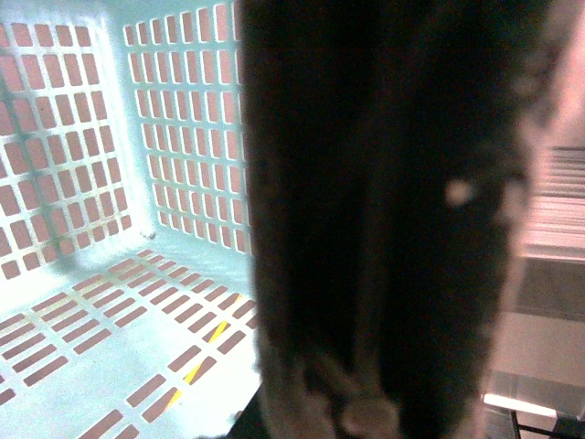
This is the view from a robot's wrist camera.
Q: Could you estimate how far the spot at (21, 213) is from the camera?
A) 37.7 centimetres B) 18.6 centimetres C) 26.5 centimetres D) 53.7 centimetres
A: C) 26.5 centimetres
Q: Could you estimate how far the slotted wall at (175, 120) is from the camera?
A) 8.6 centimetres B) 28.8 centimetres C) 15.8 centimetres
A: B) 28.8 centimetres
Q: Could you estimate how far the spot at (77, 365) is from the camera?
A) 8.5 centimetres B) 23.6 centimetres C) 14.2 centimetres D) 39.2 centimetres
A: B) 23.6 centimetres
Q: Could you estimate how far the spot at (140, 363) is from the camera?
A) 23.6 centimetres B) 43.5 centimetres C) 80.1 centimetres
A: A) 23.6 centimetres
